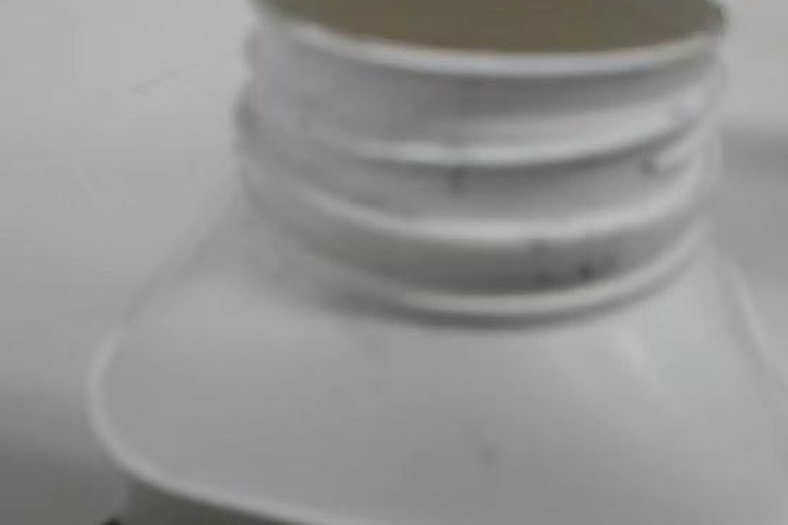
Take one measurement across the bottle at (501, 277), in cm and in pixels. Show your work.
True span ≈ 18.5 cm
Edges: (159, 277), (735, 277)
Span in pixels = 735 - 159 = 576 px
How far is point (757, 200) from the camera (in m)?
0.269
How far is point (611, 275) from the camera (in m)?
0.227
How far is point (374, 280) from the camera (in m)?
0.221
